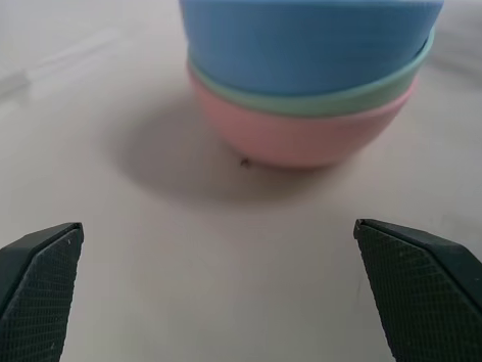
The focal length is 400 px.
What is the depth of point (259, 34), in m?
0.180
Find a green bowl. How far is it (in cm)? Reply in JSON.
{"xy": [372, 95], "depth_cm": 19.6}
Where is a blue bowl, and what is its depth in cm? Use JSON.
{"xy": [279, 45], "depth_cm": 18.1}
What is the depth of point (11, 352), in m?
0.062
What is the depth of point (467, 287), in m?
0.066
